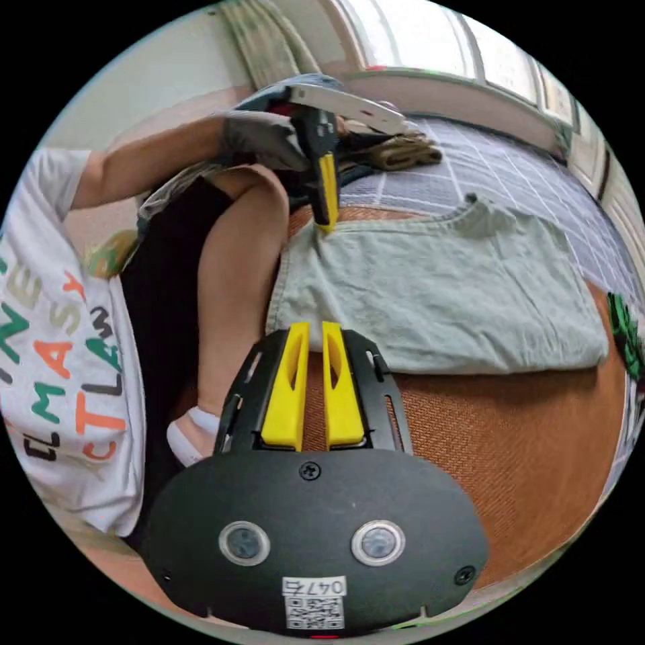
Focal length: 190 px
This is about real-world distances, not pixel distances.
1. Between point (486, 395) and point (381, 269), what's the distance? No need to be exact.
256 mm
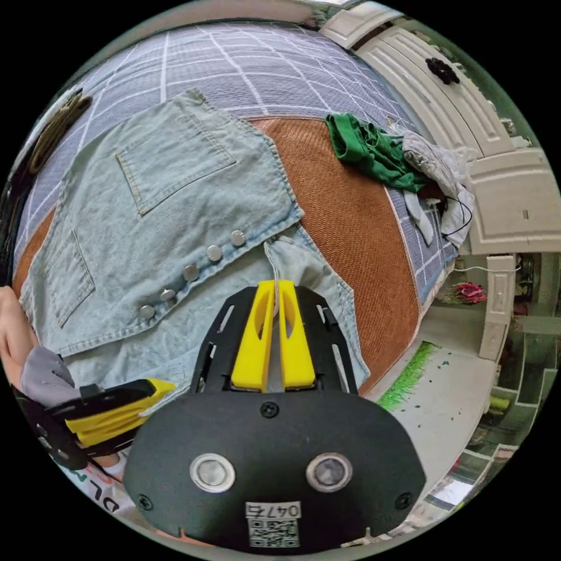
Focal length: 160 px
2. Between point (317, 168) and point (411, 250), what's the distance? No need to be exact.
402 mm
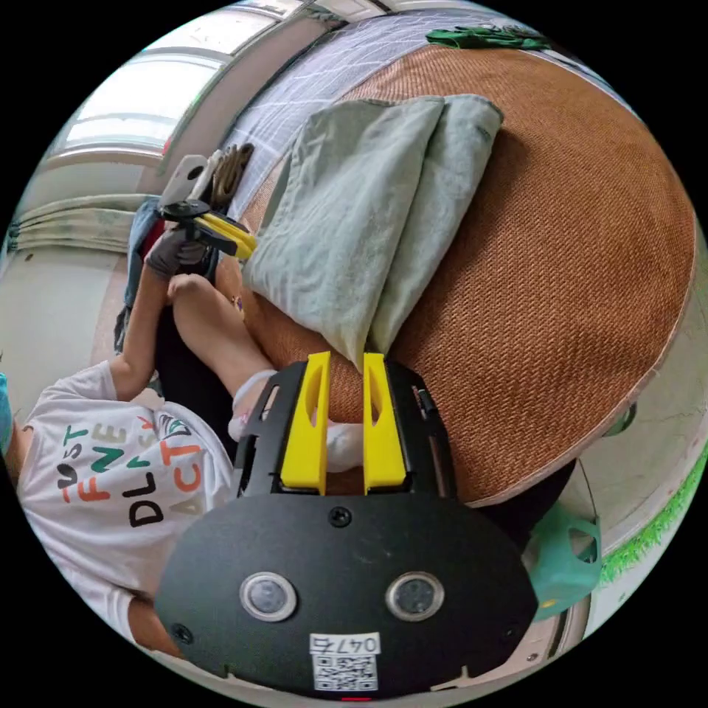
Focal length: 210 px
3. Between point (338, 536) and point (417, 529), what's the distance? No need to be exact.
20 mm
